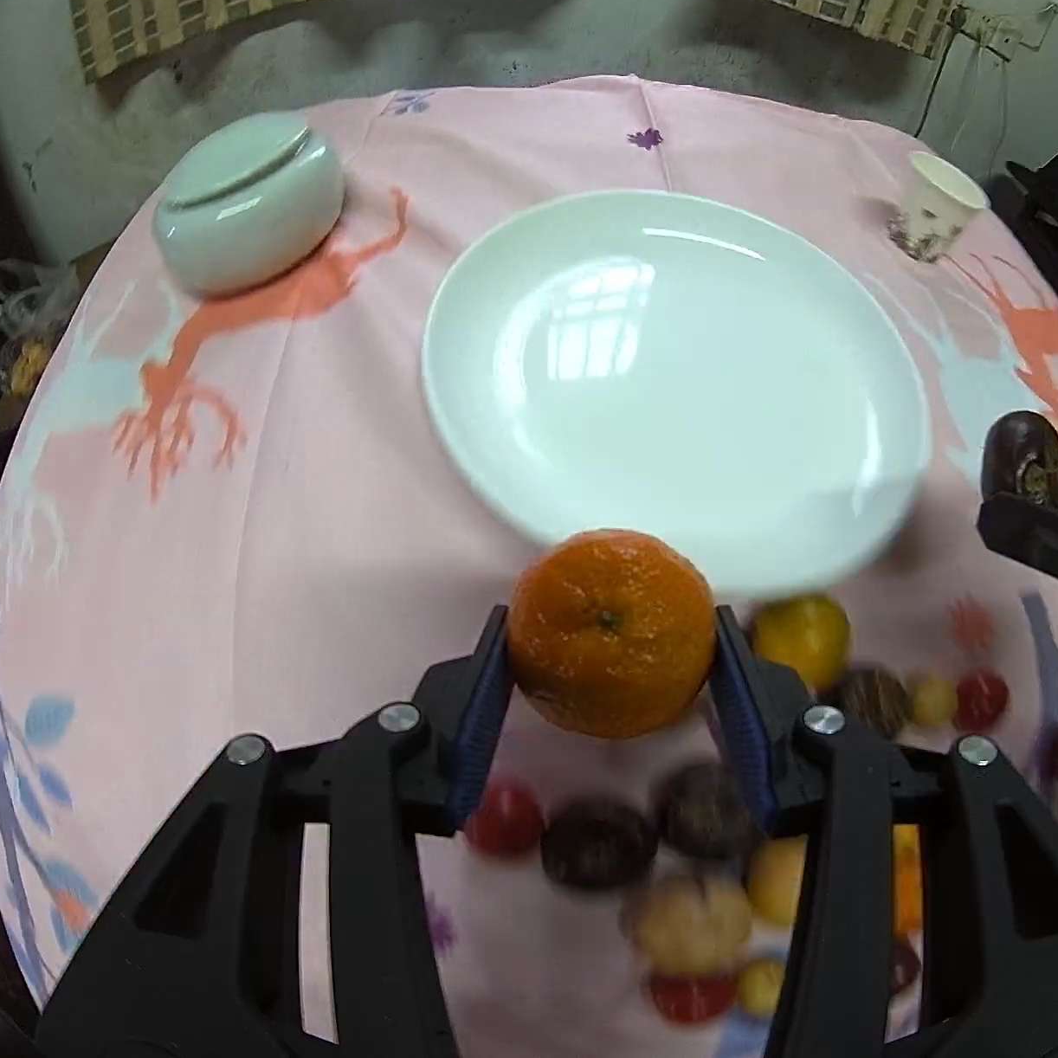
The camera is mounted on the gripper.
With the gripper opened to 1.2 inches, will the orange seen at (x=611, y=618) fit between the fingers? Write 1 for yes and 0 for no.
0
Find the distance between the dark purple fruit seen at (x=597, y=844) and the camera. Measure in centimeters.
~15.3 centimeters
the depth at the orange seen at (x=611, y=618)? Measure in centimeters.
~9.7 centimeters
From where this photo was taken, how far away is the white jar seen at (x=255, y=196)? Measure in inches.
~8.7 inches
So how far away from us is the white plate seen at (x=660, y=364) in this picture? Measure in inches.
~10.6 inches
